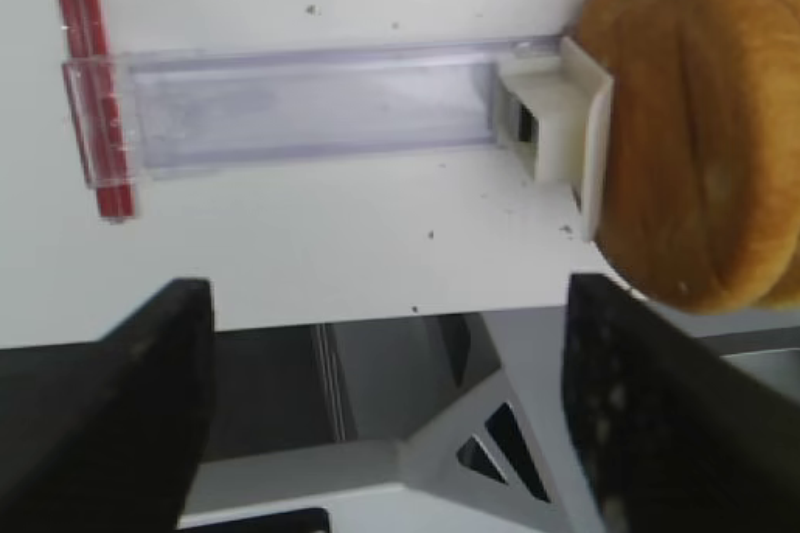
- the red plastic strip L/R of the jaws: left
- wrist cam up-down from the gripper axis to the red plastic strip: 0.030 m up
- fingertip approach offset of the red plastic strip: 0.108 m
